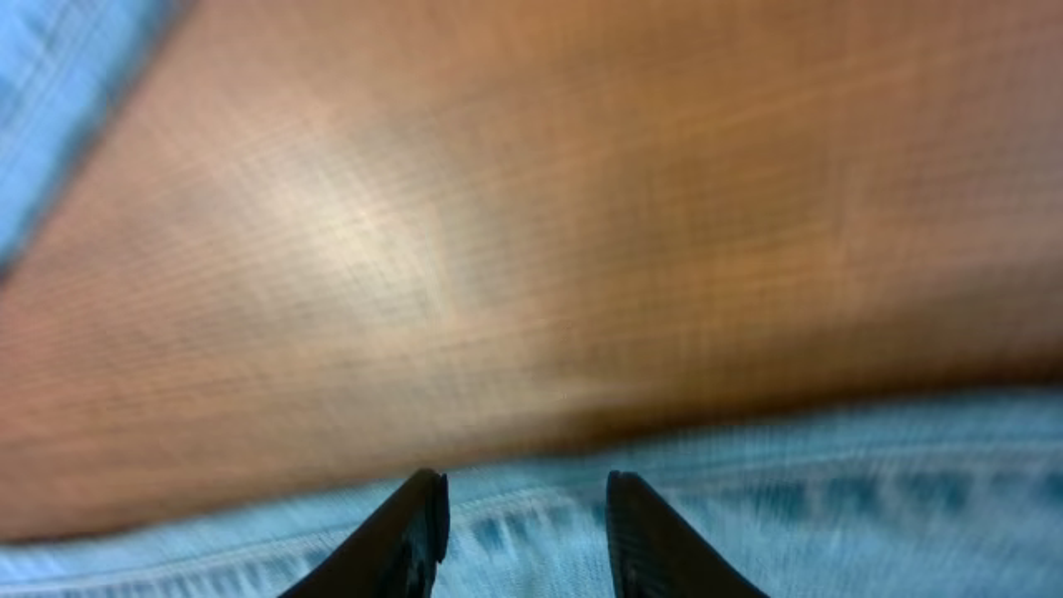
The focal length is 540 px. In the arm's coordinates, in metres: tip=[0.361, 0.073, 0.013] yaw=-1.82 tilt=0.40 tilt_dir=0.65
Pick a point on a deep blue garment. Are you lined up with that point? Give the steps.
Deep blue garment: pixel (887, 500)
Spot straight below the gripper: (561, 438)
Offset right in the picture ≈ 0.061 m
Offset up in the picture ≈ -0.002 m
Picture right, in the arm's axes = (cos(yaw), sin(yaw)) = (cos(-1.82), sin(-1.82)) = (-0.247, -0.969)
Picture up, in the arm's axes = (-sin(yaw), cos(yaw)) = (0.969, -0.247)
Move = offset right × picture right + offset up × picture up = 0.061 × (-0.247, -0.969) + (-0.002) × (0.969, -0.247) = (-0.017, -0.059) m
New position = tip + move = (0.361, 0.073) + (-0.017, -0.059) = (0.344, 0.014) m
Distance to move = √((-0.017)² + (-0.059)²) = 0.061 m
Lined up (within 0.02 m)? 0.061 ≥ 0.02, so no
